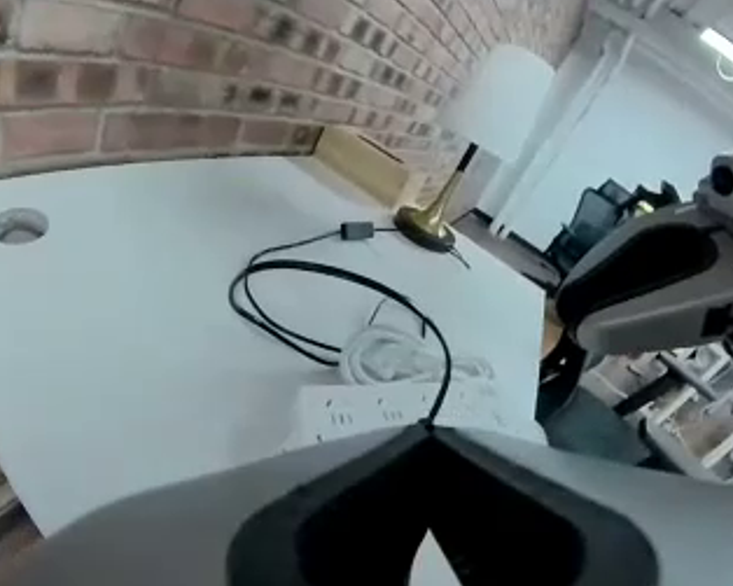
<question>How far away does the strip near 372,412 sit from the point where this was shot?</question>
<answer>10.5 inches</answer>
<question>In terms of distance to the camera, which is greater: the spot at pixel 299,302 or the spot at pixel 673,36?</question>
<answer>the spot at pixel 673,36</answer>
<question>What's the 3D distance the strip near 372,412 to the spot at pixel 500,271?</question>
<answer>21.2 inches</answer>
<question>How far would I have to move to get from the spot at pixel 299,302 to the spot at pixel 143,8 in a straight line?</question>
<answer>14.8 inches</answer>
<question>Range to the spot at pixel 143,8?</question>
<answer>11.5 inches</answer>
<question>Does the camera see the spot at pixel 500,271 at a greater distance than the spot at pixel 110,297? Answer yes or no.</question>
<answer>yes</answer>
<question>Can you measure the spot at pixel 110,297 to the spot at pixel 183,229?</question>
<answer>5.2 inches</answer>
